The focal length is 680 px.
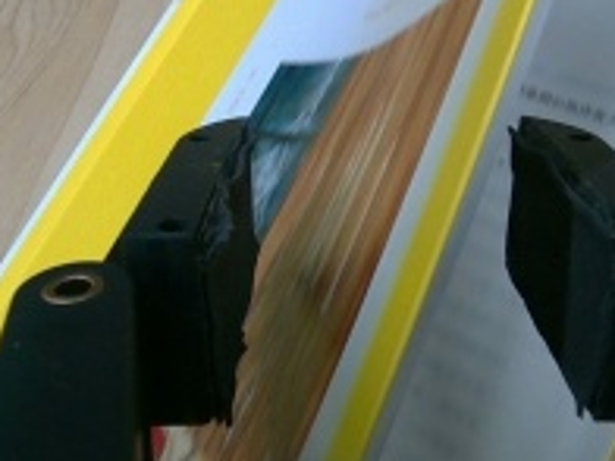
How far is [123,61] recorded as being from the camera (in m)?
0.21

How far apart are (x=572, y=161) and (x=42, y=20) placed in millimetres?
190

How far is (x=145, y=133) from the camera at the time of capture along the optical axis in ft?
0.63

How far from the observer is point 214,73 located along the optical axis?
18.7cm

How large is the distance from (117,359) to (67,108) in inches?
6.28

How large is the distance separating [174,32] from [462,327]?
121 mm

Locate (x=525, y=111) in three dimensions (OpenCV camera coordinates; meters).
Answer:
(0.053, -0.029, 0.162)

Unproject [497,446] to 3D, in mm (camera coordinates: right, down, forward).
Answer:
(40, 45, 143)

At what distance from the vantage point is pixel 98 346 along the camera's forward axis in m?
0.07

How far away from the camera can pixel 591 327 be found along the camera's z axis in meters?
0.08

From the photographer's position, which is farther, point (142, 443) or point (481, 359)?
point (481, 359)

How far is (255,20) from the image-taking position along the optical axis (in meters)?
0.19

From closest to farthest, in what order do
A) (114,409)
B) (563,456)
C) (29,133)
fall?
1. (114,409)
2. (563,456)
3. (29,133)

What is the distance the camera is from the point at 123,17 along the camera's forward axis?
212 mm

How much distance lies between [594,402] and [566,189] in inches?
1.05

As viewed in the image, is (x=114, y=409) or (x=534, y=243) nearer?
(x=114, y=409)

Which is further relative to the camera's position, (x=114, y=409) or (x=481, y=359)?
(x=481, y=359)

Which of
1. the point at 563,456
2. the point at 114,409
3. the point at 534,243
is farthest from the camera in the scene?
the point at 563,456

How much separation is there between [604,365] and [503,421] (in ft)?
0.23

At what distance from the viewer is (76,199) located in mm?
193

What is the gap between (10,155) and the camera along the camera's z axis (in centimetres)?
20.7

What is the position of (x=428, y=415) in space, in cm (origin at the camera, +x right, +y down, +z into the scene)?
(2.6, 4.0, 14.9)
